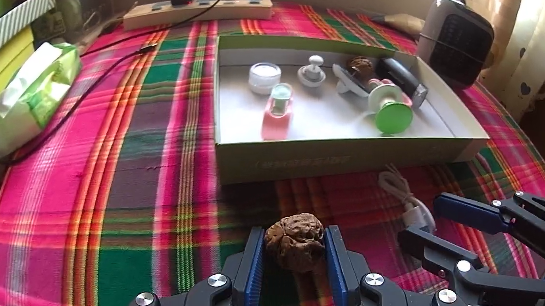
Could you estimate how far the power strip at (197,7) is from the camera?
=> About 29.5 centimetres.
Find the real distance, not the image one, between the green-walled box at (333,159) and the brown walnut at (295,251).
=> About 6.5 centimetres.
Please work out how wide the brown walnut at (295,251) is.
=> About 2.6 centimetres.
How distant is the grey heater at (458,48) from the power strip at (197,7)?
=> About 39.0 centimetres.
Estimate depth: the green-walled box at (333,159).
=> About 14.5 centimetres.
